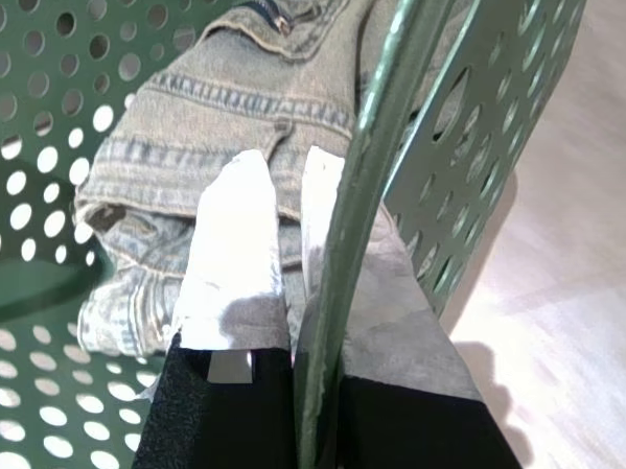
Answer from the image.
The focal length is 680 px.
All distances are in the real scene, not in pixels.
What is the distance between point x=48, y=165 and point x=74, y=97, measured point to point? Roughly 3.9 centimetres.
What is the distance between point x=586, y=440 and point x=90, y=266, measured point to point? Roughly 45.3 centimetres.
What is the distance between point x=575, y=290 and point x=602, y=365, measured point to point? Roughly 7.0 centimetres.
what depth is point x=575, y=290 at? Roughly 66.1 centimetres.
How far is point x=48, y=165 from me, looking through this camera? Roughly 33.8 centimetres.
